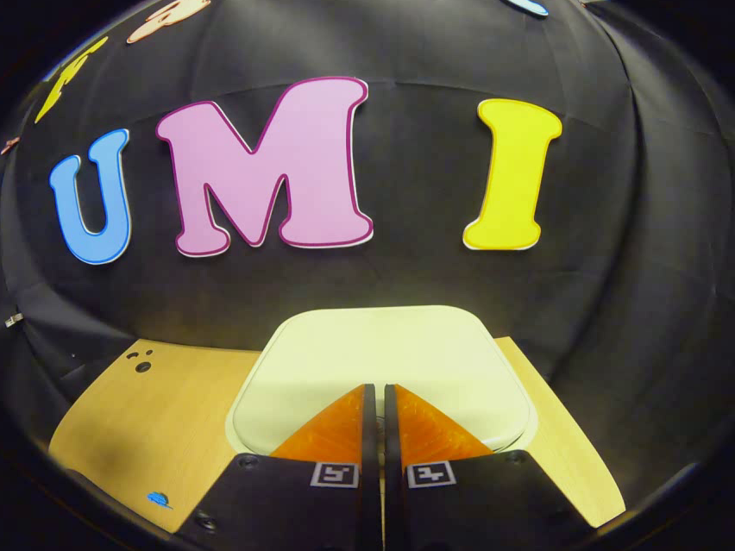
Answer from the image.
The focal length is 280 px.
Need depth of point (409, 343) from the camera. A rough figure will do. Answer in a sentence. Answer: The camera is separated from point (409, 343) by 9in.
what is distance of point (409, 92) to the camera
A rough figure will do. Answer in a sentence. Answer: The range from the camera to point (409, 92) is 12in.
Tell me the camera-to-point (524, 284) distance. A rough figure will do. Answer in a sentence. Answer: Point (524, 284) appears at a camera distance of 20in.
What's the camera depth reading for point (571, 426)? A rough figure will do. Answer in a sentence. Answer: From where the picture was taken, point (571, 426) is about 13in away.
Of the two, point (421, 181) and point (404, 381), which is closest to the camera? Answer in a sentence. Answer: Between point (421, 181) and point (404, 381), the one that comes first in depth is point (404, 381).
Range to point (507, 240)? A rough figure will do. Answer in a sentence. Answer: Looking through the camera, point (507, 240) is about 18in away.
